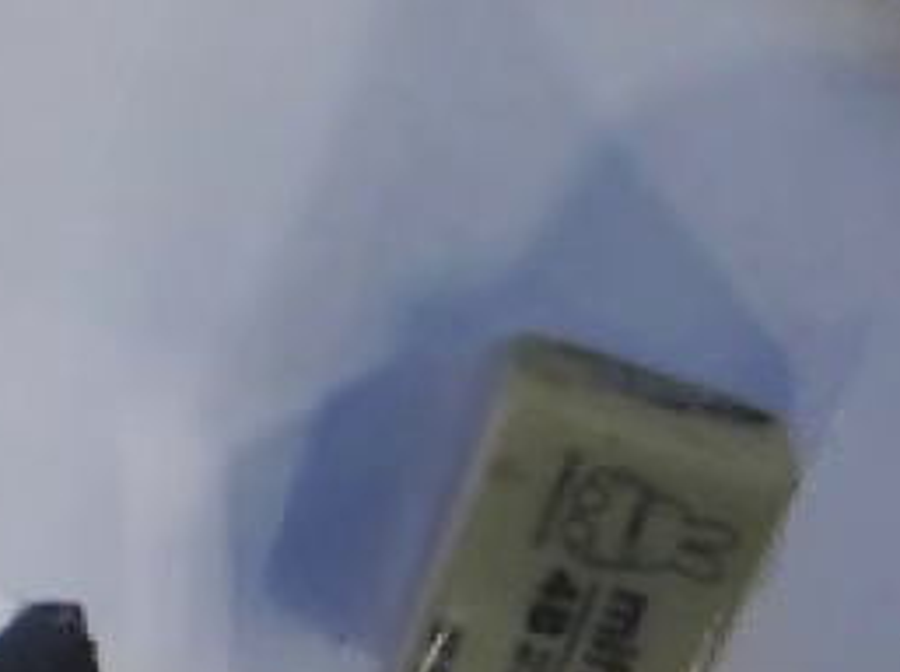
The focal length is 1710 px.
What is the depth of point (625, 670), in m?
0.124
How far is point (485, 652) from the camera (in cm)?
12.4
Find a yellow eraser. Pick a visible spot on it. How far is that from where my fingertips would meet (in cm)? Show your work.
Where the fingertips would meet: at (498, 645), depth ≈ 12.1 cm
Yellow eraser: at (621, 502), depth ≈ 12.0 cm
Ahead = object depth − fingertip depth = 12.0 − 12.1 = -0.1 cm
Right of the fingertips ≈ 0.9 cm
Down from the fingertips ≈ -1.0 cm
Distance = √(ahead² + right² + down²) = √((-0.1)² + 0.9² + (-1.0)²) = 1.3 cm
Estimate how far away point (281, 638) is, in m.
0.139
